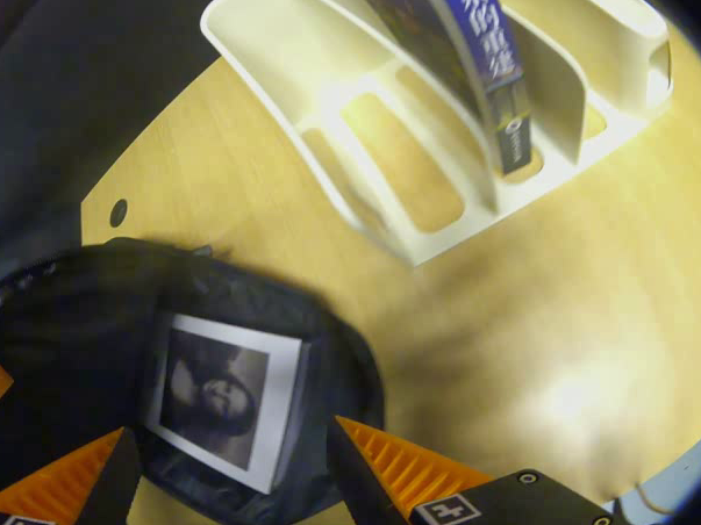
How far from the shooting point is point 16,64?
0.918 feet

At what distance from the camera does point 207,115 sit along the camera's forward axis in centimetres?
47.7

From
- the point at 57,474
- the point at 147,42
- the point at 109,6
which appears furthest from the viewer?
the point at 147,42

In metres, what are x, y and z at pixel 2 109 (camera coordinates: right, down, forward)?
(-0.475, -0.281, 0.323)

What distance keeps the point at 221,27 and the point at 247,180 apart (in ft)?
0.71

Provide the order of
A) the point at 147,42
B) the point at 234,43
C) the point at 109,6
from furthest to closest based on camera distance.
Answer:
the point at 147,42, the point at 109,6, the point at 234,43

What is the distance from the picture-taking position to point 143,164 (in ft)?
1.76

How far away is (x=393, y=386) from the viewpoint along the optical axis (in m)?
0.30

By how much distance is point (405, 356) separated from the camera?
304mm

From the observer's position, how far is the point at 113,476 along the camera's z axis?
0.09 m

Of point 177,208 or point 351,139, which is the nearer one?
point 351,139

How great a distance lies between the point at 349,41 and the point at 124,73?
36.1cm

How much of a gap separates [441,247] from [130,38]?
50.0 cm

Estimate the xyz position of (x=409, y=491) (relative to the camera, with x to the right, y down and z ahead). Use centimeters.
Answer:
(2.5, 7.5, 9.2)

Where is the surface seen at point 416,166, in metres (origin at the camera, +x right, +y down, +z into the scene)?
(0.065, -0.095, 0.324)

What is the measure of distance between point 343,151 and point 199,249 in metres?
0.21

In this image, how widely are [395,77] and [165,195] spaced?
0.37m

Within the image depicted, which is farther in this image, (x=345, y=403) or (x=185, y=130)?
(x=185, y=130)

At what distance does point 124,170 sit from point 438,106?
21.57 inches

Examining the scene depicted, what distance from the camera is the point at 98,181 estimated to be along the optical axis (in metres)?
0.61

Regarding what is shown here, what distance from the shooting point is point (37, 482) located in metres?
0.06

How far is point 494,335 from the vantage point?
0.28 meters
